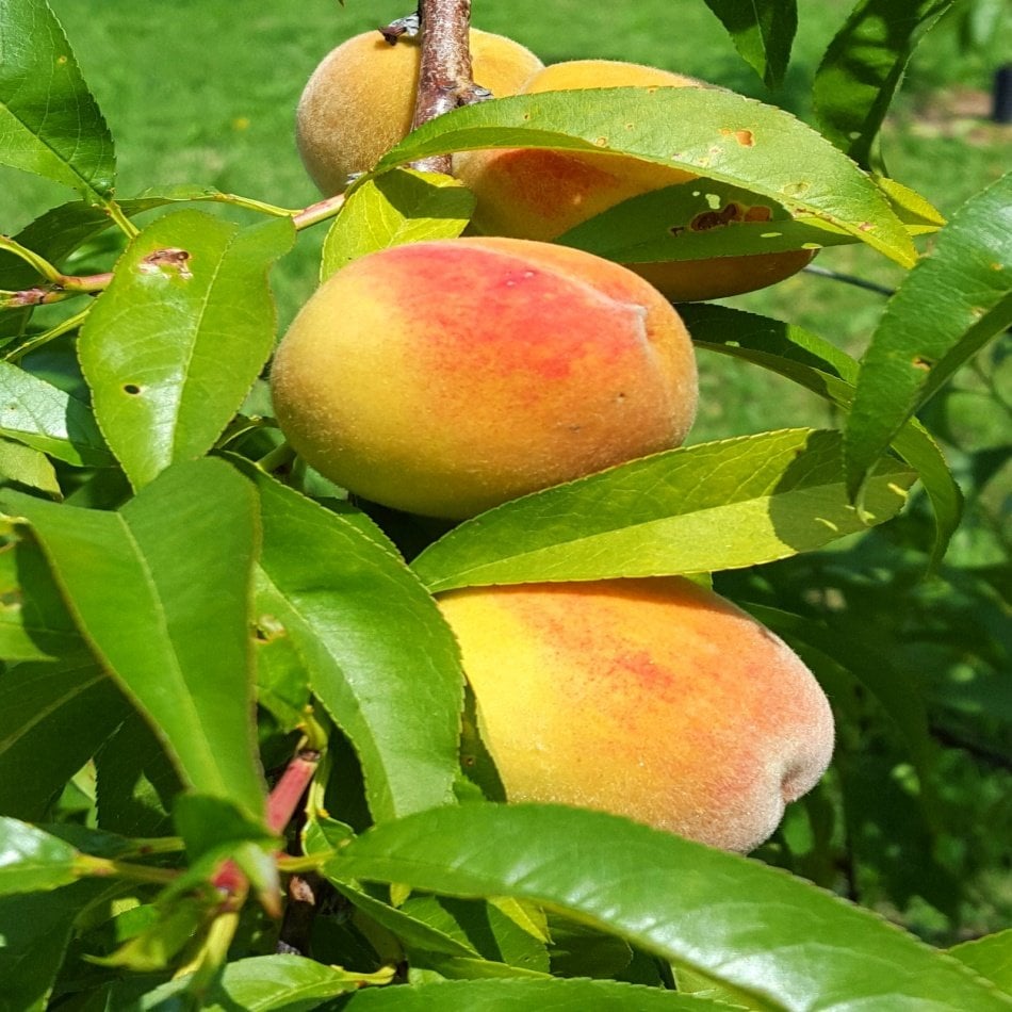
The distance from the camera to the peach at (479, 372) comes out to 12 inches.
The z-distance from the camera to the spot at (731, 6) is 17 inches.
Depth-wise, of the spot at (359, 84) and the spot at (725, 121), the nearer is the spot at (725, 121).
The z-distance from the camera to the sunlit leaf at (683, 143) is 13 inches.
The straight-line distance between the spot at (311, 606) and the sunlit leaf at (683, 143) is 4 inches.
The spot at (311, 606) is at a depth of 12 inches.
